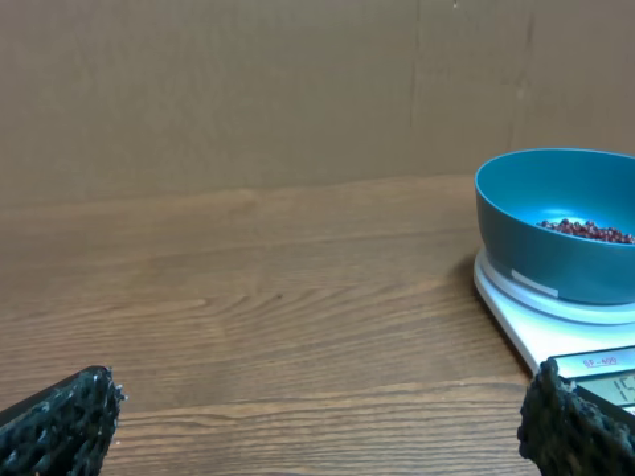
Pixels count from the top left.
Estimate depth: the spot at column 369, row 128. [metres]
=> 0.587 meters
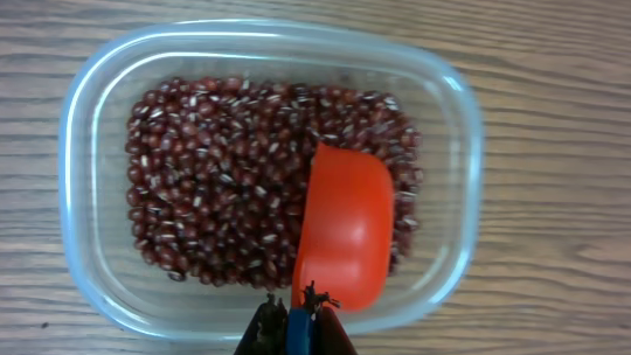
Estimate depth: the spot at column 416, row 2. [metres]
=> 0.221 meters
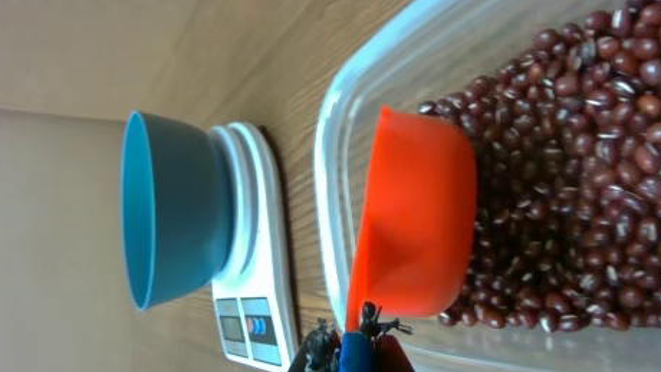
Estimate depth: the spot at column 199, row 61. [metres]
=> 0.622 meters
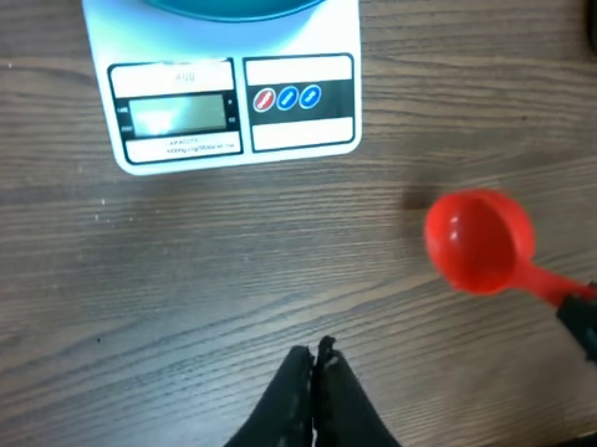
Estimate depth: the spot at column 483, row 118. [metres]
=> 0.299 meters
